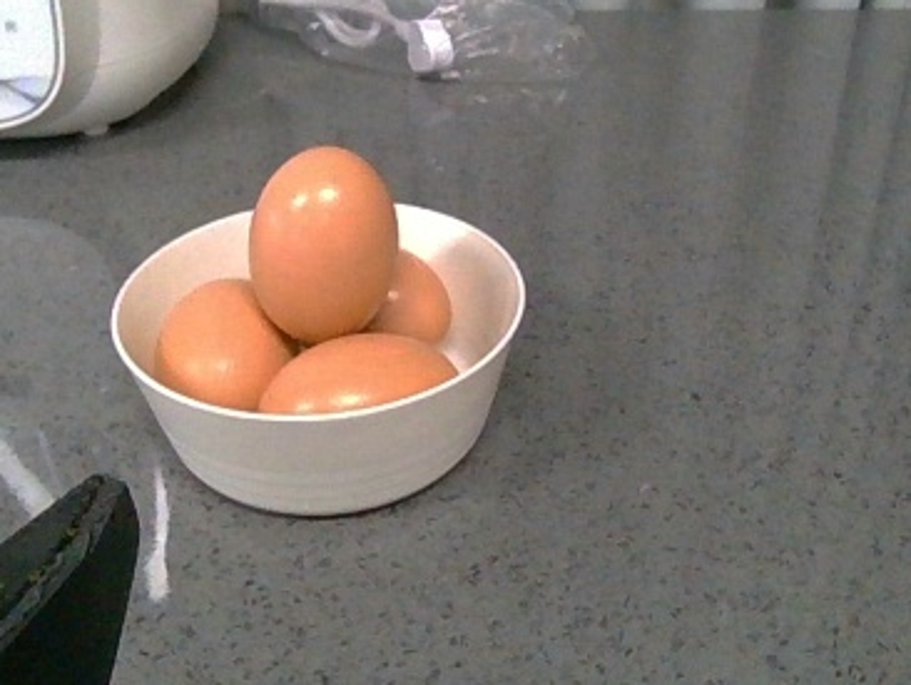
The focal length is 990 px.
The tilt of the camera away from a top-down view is 56 degrees.
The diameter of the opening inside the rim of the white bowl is 11 cm.
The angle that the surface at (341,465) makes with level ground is 74 degrees.
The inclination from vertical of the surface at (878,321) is 90 degrees.
